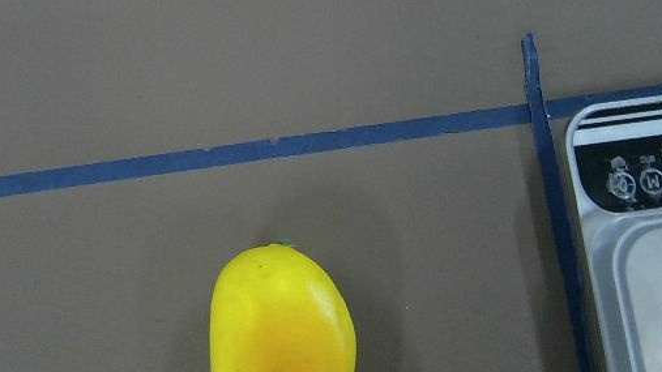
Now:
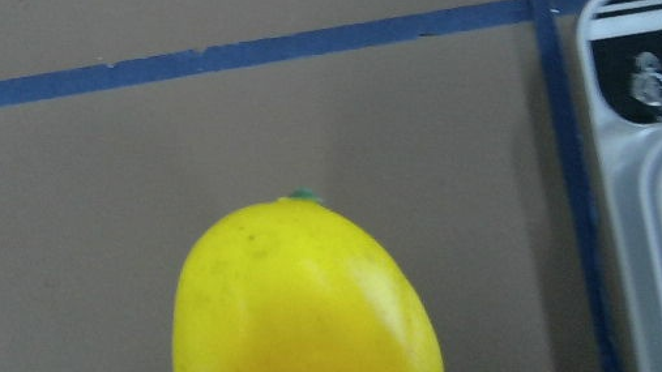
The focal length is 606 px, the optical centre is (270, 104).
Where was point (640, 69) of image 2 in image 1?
[614, 170]
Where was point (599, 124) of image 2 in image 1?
[582, 212]
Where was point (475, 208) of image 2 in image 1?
[487, 270]
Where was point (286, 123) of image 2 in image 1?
[340, 199]
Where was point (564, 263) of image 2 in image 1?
[556, 316]
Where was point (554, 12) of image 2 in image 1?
[549, 117]
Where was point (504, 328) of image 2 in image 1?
[508, 367]
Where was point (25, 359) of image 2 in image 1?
out of view
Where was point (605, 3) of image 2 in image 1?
[585, 117]
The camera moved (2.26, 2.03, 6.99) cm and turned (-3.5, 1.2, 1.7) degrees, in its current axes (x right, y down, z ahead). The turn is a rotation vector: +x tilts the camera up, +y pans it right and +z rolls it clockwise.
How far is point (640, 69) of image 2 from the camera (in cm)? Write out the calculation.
Same point in image 1: (614, 170)
Lens distortion: small
Without the rotation = (614, 170) rotated by (3.5, -1.2, -1.7) degrees = (597, 122)
Disparity in y = 122 − 69 = 53 px
Pixels from centre = 122 − 104 = 18 px
Depth = (focal length × move down − pixels from centre × move ahead) ÷ disparity = (606 × 2.03 − 18 × 6.99) ÷ 53 = (1230.18 − 125.82) ÷ 53 = 1104.36 ÷ 53 = 20.8 cm
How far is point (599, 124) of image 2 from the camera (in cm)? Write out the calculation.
Same point in image 1: (582, 212)
Lens distortion: small
Without the rotation = (582, 212) rotated by (3.5, -1.2, -1.7) degrees = (566, 164)
Disparity in y = 164 − 124 = 40 px
Pixels from centre = 164 − 104 = 60 px
Depth = (focal length × move down − pixels from centre × move ahead) ÷ disparity = (606 × 2.03 − 60 × 6.99) ÷ 40 = (1230.18 − 419.4) ÷ 40 = 810.78 ÷ 40 = 20.3 cm
